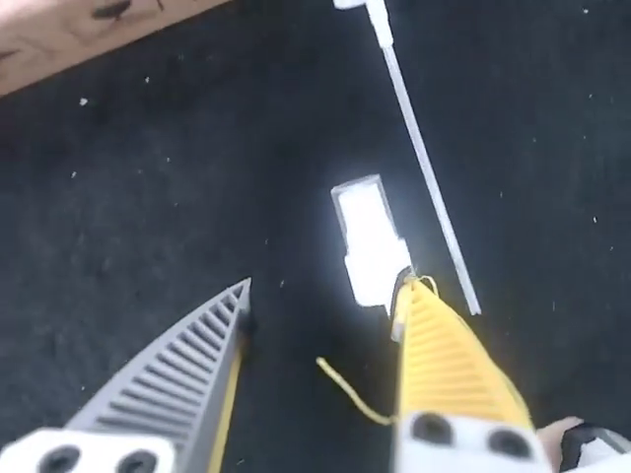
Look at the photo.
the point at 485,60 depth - 18 centimeters
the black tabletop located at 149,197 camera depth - 16 centimeters
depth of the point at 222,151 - 17 centimeters
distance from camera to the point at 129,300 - 17 centimeters
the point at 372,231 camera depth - 18 centimeters
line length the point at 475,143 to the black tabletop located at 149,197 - 13 centimeters
